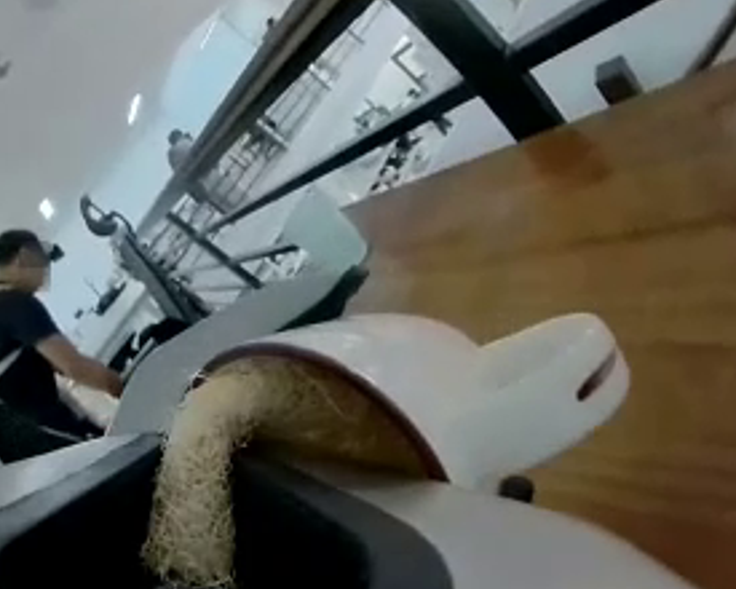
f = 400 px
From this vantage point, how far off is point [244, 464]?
9 cm

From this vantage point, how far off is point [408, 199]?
58 cm

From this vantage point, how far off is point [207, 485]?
9 cm

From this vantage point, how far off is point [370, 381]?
10 cm

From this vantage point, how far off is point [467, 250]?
43 cm

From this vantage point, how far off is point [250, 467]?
9 cm

